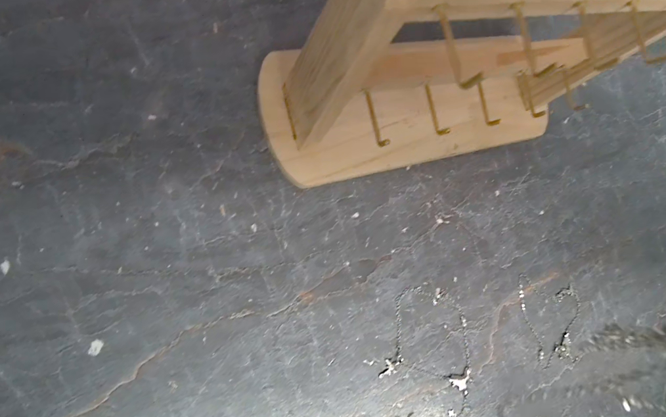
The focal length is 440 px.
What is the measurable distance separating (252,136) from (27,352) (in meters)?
0.166

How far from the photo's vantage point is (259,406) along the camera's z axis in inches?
11.87

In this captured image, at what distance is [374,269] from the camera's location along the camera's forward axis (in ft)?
1.091

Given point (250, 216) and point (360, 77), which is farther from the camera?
point (250, 216)

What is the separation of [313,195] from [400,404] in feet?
0.525

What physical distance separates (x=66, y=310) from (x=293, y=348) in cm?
12.7

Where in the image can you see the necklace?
(658, 346)

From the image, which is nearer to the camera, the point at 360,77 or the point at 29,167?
the point at 360,77

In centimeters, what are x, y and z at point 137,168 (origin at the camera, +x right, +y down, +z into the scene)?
(-11.1, -2.1, 30.4)

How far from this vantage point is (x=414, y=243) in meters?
0.344

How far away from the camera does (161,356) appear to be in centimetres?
29.3

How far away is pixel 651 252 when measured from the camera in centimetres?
41.2

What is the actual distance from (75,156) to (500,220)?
11.75 inches

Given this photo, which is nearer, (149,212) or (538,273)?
(149,212)

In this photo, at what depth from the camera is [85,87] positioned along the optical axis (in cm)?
30.4

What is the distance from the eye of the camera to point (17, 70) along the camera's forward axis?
0.976ft

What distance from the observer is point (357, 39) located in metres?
0.182

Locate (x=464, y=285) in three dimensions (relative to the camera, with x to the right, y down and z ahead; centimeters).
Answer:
(11.0, 6.0, 35.0)
